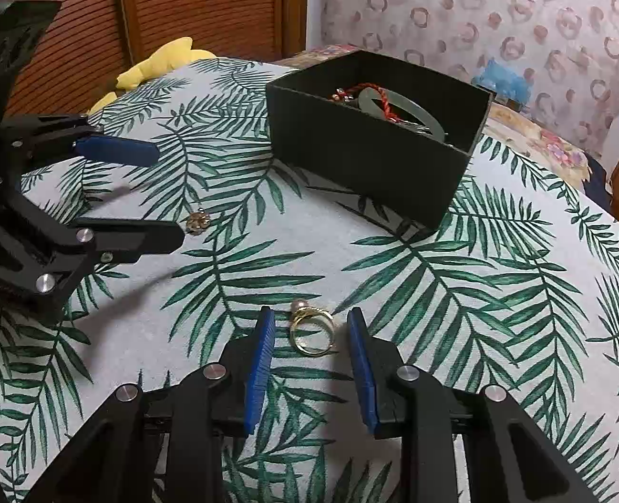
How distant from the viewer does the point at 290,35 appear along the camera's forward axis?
1.135 meters

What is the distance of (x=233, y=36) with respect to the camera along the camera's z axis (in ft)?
2.980

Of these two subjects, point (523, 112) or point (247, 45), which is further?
point (523, 112)

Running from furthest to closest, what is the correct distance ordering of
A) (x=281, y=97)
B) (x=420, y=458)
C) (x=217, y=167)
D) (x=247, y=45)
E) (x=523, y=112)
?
(x=523, y=112), (x=247, y=45), (x=217, y=167), (x=281, y=97), (x=420, y=458)

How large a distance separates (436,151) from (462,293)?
2.92 inches

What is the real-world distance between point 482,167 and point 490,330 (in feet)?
0.482

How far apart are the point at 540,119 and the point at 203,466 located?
7.050ft

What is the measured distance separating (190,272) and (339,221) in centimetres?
8.8

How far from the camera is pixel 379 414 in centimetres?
6.8

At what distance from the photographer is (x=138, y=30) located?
0.593 metres

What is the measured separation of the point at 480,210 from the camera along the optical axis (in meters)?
0.176

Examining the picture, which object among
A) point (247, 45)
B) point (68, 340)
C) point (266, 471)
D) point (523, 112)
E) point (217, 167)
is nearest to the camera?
point (266, 471)

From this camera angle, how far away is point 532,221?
17.1 centimetres

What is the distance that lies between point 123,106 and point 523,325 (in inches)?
17.77

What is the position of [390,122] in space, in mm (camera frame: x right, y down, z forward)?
(40, -63, 132)

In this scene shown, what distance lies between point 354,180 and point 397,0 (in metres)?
2.056

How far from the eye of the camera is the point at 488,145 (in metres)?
0.230

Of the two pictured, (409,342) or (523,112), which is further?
(523,112)

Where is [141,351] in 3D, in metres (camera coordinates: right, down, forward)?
(-0.080, 0.048, 0.119)

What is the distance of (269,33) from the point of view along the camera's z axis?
1032 mm

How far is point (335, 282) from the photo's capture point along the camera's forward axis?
144 millimetres

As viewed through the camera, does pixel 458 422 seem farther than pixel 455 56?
No

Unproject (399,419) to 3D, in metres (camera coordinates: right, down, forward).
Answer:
(0.024, 0.045, 0.066)
